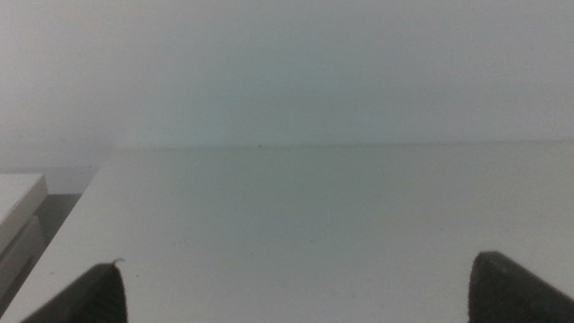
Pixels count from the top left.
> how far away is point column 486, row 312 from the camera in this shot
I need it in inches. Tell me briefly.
The depth is 4.3 in.
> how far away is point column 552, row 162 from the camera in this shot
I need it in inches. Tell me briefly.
The depth is 23.7 in.
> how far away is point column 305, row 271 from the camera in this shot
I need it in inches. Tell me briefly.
The depth is 17.6 in.
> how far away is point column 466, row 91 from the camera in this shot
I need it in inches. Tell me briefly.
The depth is 24.5 in.
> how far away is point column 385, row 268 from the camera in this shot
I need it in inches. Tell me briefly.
The depth is 17.6 in.
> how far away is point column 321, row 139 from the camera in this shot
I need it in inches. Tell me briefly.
The depth is 25.5 in.
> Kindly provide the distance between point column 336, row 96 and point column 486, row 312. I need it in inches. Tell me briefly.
20.6 in
